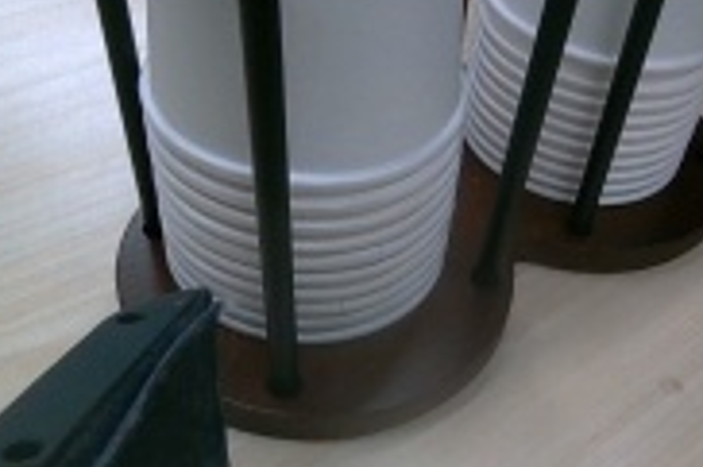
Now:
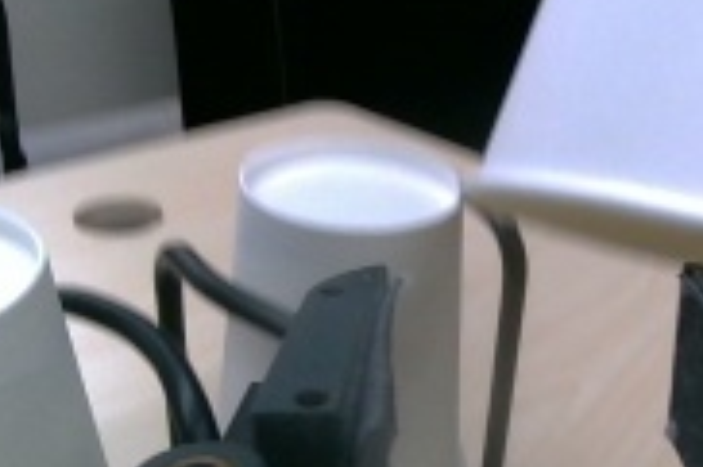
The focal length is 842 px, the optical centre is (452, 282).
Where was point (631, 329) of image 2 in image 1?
out of view
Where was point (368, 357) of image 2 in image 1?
on the gripper
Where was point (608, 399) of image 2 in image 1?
out of view
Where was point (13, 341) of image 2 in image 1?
out of view
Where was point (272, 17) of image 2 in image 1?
out of view
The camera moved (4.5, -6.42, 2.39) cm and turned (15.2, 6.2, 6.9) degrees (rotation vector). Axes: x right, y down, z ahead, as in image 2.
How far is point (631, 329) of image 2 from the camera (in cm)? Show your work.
Match in image 1: out of view, so can't triangulate
Estimated depth ≈ 42.1 cm
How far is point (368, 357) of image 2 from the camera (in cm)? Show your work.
Match in image 1: it moves with the camera, so can't triangulate
Estimated depth ≈ 8.6 cm
